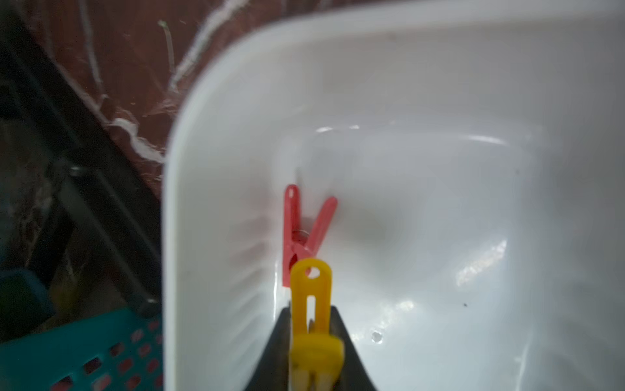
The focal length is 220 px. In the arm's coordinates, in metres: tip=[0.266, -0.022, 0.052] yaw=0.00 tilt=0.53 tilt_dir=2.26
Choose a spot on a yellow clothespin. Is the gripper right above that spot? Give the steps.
Yellow clothespin: at (311, 290)
Spot straight below the gripper: (330, 280)
Error right in the picture ≈ 0.006 m (measured in the arm's xy plane; from this camera angle, the point appears left of the landing spot)
Error up in the picture ≈ 0.019 m (measured in the arm's xy plane; from this camera angle, the point appears below the landing spot)
Picture right, in the arm's axes = (cos(yaw), sin(yaw)) = (cos(0.00), sin(0.00)) = (1.000, 0.000)
Picture up, in the arm's axes = (-sin(yaw), cos(yaw)) = (0.000, 1.000)
Move = error right × picture right + error up × picture up = 0.006 × (1.000, 0.000) + 0.019 × (0.000, 1.000) = (0.006, 0.019) m
New position = tip + move = (0.266, -0.022) + (0.006, 0.019) = (0.272, -0.003) m
Length of the move = √(0.006² + 0.019²) = 0.01992 m
Lined up (within 0.02 m)? 0.01992 < 0.02, so yes
